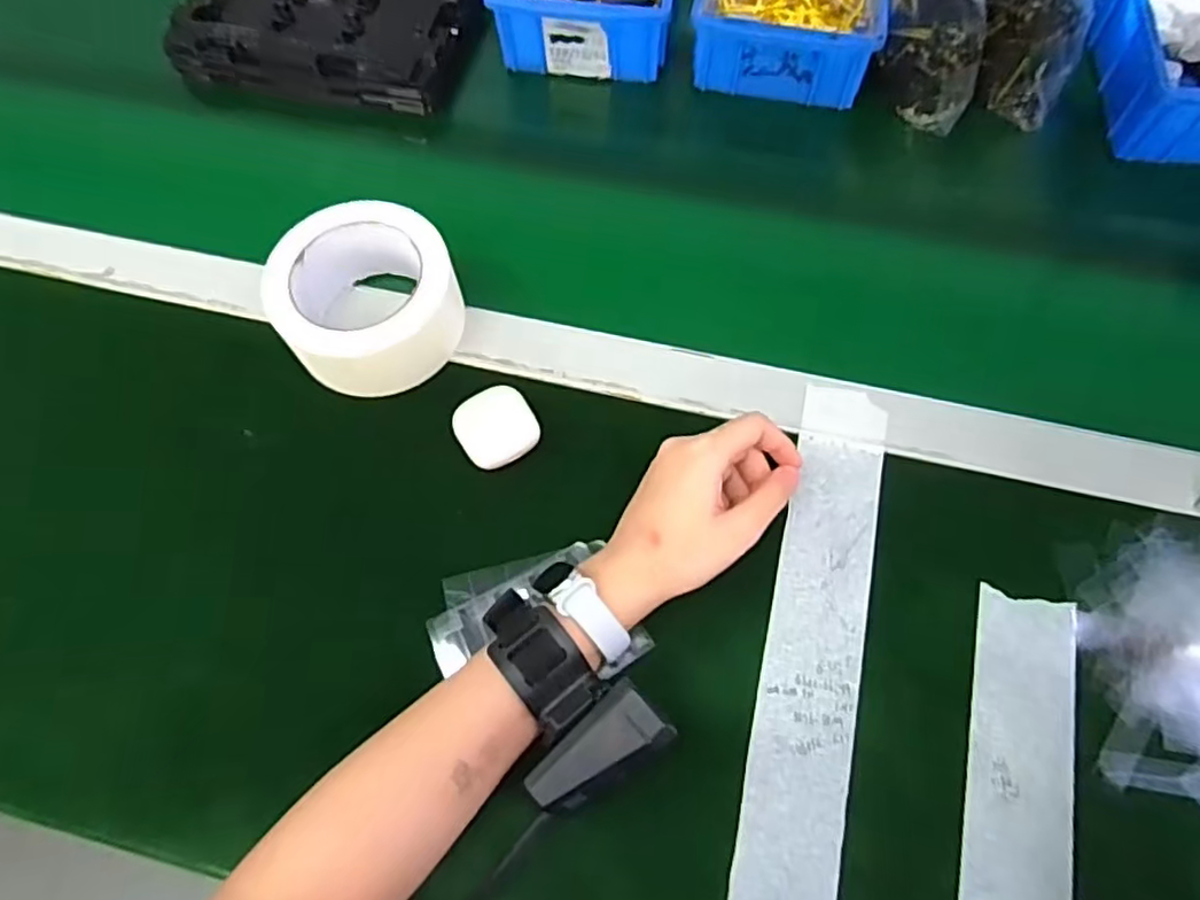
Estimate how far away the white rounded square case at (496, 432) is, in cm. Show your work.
Edge pixels: (462, 450), (530, 407)
Real size ≈ 4.9 cm
Size in the image = √((530 - 462)² + (450 - 407)²) = 80 px
Focal length ≈ 720 px
Distance = focal length × real size / size in the image = 720 × 4.9 / 80 = 44.1 cm
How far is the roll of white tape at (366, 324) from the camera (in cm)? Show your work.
Edge pixels: (260, 299), (464, 300)
Real size ≈ 12.8 cm
Size in the image = √((464 - 260)² + (300 - 299)²) = 204 px
Distance = focal length × real size / size in the image = 720 × 12.8 / 204 = 45.2 cm
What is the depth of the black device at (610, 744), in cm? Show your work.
Edge pixels: (541, 809), (651, 705)
Real size ≈ 7.1 cm
Size in the image = √((651 - 541)² + (809 - 705)²) = 151 px
Distance = focal length × real size / size in the image = 720 × 7.1 / 151 = 33.9 cm
